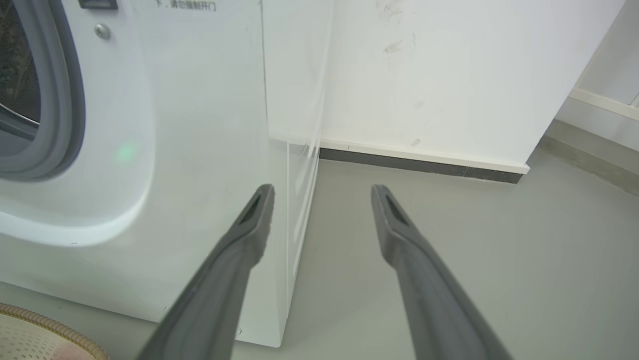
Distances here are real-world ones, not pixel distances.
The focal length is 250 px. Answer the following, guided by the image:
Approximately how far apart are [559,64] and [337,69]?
575 mm

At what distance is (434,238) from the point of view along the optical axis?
613 millimetres

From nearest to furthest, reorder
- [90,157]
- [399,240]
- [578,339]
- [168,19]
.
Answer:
[399,240] → [168,19] → [90,157] → [578,339]

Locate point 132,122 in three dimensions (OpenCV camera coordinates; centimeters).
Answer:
(-13.5, -4.0, 17.7)

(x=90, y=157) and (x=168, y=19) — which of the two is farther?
(x=90, y=157)

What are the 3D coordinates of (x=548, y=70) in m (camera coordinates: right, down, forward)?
(0.602, -0.278, 0.615)

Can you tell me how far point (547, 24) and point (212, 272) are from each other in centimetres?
85.7

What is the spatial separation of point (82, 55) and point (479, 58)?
775mm

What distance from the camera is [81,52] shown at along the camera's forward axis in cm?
15.1

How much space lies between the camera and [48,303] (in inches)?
16.50

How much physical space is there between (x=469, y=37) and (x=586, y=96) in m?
0.89

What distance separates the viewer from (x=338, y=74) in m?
0.70

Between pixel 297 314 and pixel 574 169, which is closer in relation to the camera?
pixel 297 314

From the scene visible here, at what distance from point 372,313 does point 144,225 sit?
1.381 ft

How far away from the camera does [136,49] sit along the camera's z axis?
14.2 cm

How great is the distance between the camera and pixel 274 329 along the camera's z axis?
34.6cm

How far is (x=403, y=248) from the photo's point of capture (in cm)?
8.1

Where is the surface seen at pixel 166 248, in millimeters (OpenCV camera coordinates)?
(-149, 70, 241)

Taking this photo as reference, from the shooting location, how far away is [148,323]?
414 millimetres

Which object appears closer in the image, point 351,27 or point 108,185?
point 108,185

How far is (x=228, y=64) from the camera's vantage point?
125 mm

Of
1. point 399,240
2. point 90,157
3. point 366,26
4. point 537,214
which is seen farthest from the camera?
point 537,214

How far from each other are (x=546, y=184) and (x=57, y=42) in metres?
1.18
